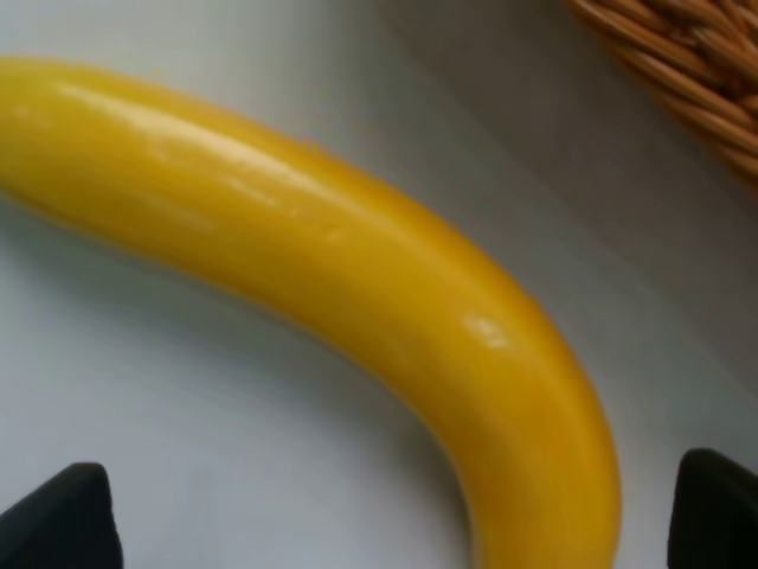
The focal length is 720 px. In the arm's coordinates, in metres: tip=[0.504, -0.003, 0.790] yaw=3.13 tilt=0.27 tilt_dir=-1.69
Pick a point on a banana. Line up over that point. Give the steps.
Banana: pixel (355, 272)
Where the gripper would land: (378, 383)
Offset right in the image ≈ -0.005 m
Offset up in the image ≈ 0.027 m
Image right, in the arm's axes = (cos(yaw), sin(yaw)) = (cos(3.13), sin(3.13)) = (-1.000, 0.012)
Image up, in the arm's axes = (-sin(yaw), cos(yaw)) = (-0.012, -1.000)
Move = offset right × image right + offset up × image up = -0.005 × (-1.000, 0.012) + 0.027 × (-0.012, -1.000) = (0.005, -0.027) m
New position = tip + move = (0.504, -0.003) + (0.005, -0.027) = (0.509, -0.030) m
Length of the move = √(0.005² + (-0.027)²) = 0.027 m
Lined up to begin with (within 0.02 m)? 0.027 ≥ 0.02, so no
